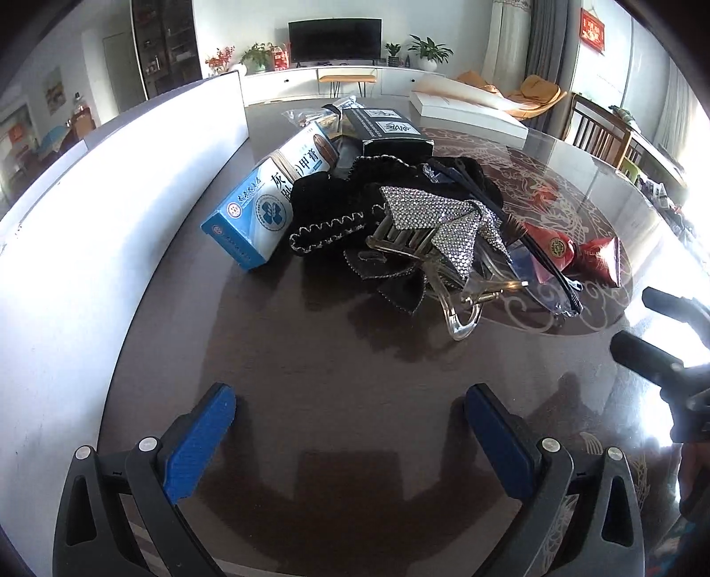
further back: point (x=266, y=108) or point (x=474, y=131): Point (x=266, y=108)
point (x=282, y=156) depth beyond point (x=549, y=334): 0.028 m
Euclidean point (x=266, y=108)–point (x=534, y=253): 0.519 m
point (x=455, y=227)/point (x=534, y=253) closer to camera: Point (x=455, y=227)
